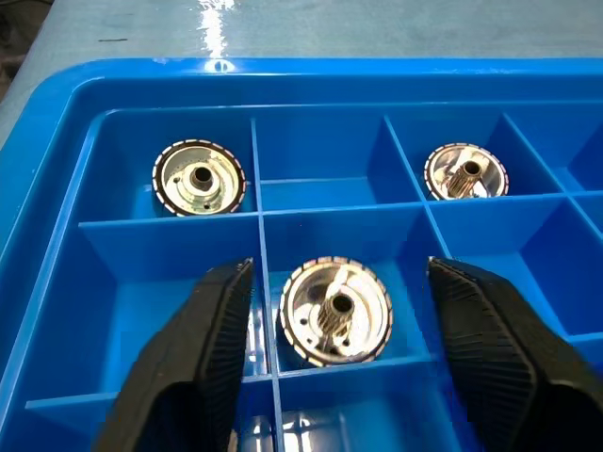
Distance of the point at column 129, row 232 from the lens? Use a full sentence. The range from the camera to the point at column 129, row 232 is 0.119 m.
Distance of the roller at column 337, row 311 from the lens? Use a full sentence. The range from the camera to the roller at column 337, row 311 is 0.118 m.
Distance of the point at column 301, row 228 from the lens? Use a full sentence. The range from the camera to the point at column 301, row 228 is 0.135 m.
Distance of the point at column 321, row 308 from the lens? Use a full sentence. The range from the camera to the point at column 321, row 308 is 0.125 m.
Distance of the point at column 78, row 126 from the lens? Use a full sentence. The range from the camera to the point at column 78, row 126 is 0.129 m.
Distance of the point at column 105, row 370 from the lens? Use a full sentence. The range from the camera to the point at column 105, row 370 is 0.122 m.
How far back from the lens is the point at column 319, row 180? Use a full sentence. From the viewpoint of this photo, the point at column 319, row 180 is 0.183 m away.
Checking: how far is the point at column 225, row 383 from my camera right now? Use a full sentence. Looking through the camera, the point at column 225, row 383 is about 0.071 m away.
